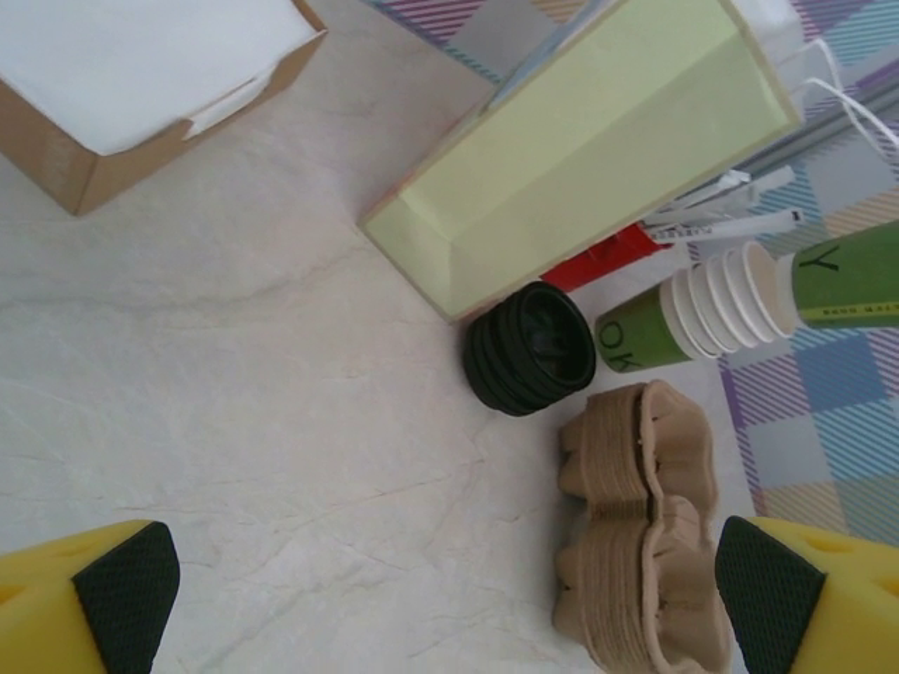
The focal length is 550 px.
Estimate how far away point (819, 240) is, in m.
0.772
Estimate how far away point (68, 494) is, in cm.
25.4
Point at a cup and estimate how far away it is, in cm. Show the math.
Location: (837, 284)
Edge pixels: (837, 239), (840, 328)
Size in pixels = √((840 − 837)² + (328 − 239)²) = 89 px
True size ≈ 6.6 cm
Distance = focal length × true size / size in pixels = 550 × 6.6 / 89 = 40.8 cm
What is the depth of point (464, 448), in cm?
42.0
